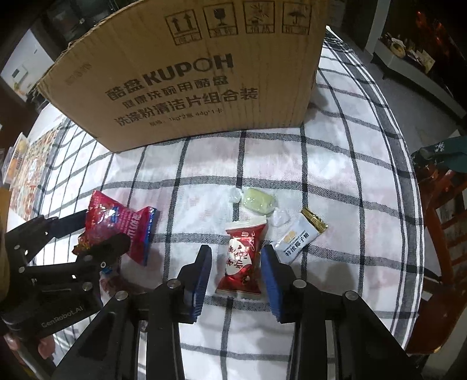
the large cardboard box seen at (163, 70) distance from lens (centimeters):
9.2
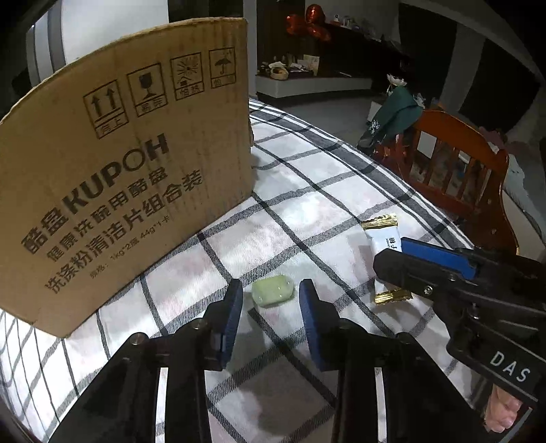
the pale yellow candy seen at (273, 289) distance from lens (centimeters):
13.3
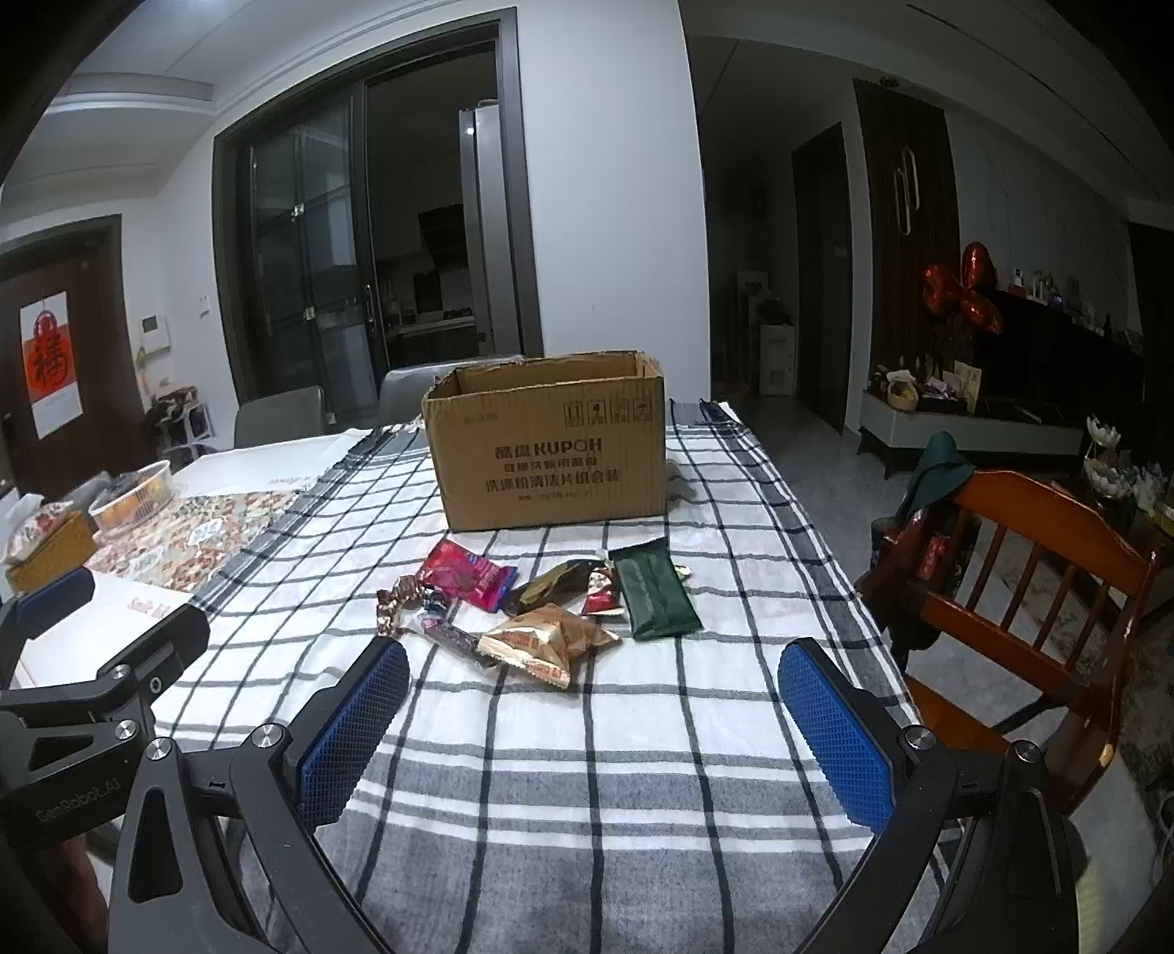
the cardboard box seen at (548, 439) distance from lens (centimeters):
42.5
